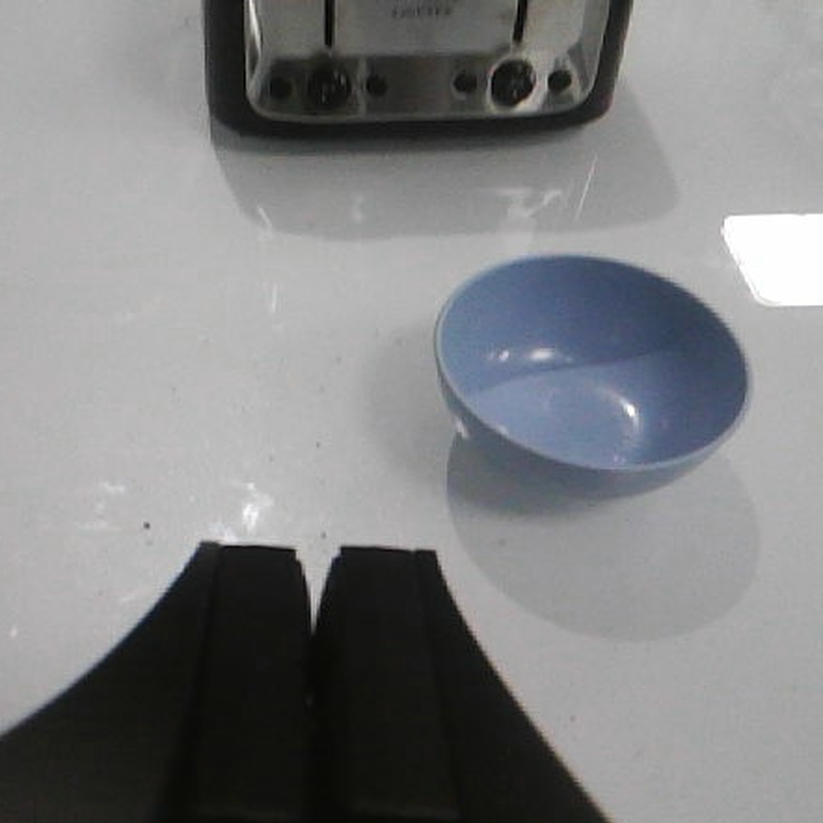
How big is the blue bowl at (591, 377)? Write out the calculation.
Actual size ≈ 13.1 cm
Edges: (436, 327), (737, 420)
Size in the image = √((737 - 436)² + (420 - 327)²) = 315 px
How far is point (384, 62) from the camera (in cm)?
56.6
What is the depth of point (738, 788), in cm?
33.2
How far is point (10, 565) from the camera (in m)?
0.392
